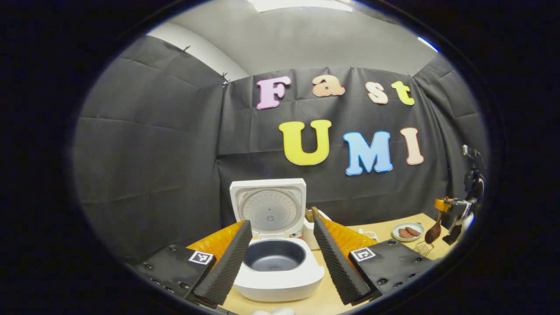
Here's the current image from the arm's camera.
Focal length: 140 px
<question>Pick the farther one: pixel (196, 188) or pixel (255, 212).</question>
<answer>Pixel (196, 188).</answer>
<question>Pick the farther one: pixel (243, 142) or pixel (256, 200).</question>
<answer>Pixel (243, 142).</answer>
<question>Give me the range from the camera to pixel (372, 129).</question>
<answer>83.4 cm.</answer>
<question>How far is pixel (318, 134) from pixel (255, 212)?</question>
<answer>72.7 cm.</answer>
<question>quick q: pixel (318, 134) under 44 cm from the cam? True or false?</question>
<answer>False.</answer>
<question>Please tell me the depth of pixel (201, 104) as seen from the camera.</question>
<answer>94.3 cm.</answer>
